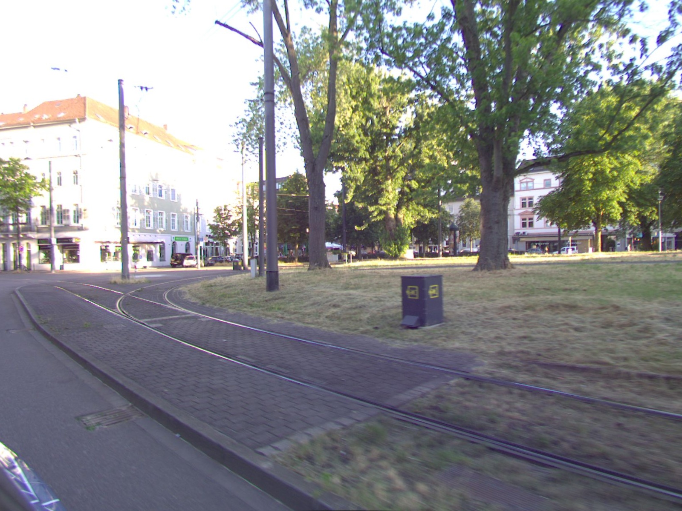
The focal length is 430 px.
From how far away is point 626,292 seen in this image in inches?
346

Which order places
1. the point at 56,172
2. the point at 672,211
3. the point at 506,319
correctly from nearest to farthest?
the point at 506,319, the point at 672,211, the point at 56,172

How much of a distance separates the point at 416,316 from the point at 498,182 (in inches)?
308

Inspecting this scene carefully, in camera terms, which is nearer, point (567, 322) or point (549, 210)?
point (567, 322)

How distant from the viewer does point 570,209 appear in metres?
37.0

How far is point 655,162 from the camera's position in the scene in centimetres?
4888

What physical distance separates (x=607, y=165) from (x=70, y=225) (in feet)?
185

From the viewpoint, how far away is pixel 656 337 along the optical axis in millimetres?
5538

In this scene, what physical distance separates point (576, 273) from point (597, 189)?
92.3ft

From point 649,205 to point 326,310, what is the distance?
44828 millimetres

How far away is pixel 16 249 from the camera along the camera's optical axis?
156ft

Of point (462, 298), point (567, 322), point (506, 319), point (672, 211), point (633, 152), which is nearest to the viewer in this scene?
point (567, 322)

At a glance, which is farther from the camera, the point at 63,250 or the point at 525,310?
the point at 63,250

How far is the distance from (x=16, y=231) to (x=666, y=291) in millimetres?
57122

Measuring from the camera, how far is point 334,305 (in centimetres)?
983

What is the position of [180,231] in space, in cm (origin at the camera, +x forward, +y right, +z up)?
(6641, -2478, 353)

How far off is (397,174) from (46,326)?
103ft

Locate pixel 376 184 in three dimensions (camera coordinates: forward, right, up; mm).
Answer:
(42338, 3529, 6936)

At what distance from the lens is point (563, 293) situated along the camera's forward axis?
356 inches

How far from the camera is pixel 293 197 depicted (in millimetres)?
51951

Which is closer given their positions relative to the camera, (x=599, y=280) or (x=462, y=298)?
(x=462, y=298)

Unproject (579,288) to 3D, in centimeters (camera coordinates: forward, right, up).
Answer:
(960, 547, -75)

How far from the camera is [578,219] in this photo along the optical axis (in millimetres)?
38662
